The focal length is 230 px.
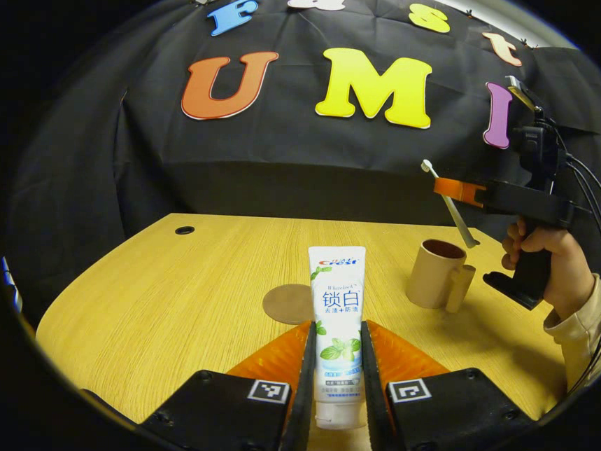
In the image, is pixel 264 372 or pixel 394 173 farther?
pixel 394 173

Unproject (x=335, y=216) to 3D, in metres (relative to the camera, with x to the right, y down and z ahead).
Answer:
(0.100, -0.031, 0.638)

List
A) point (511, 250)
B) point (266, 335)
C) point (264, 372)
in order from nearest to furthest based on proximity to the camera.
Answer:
point (264, 372) < point (511, 250) < point (266, 335)

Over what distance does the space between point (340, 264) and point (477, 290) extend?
345mm

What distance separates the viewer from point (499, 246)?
47.5 cm

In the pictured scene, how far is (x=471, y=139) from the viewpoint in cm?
50.6

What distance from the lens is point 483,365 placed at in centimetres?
14.3

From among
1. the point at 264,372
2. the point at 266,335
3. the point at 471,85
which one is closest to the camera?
the point at 264,372

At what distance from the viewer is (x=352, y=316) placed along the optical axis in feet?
0.390

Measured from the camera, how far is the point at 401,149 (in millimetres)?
561

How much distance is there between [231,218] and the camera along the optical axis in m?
0.626

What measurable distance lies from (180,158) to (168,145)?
0.073 meters

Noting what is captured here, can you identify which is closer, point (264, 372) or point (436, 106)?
point (264, 372)

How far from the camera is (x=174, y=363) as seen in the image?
0.169m

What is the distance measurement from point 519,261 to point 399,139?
52.9 cm

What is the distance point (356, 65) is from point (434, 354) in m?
0.769

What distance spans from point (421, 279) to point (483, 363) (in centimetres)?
16.2

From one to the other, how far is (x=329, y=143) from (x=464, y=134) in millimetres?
440

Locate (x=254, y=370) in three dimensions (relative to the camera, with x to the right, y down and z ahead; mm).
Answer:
(-25, 75, 83)

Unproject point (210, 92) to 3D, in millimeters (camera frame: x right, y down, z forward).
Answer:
(-288, -444, 516)

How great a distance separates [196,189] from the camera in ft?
2.009

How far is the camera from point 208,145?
22.08 inches
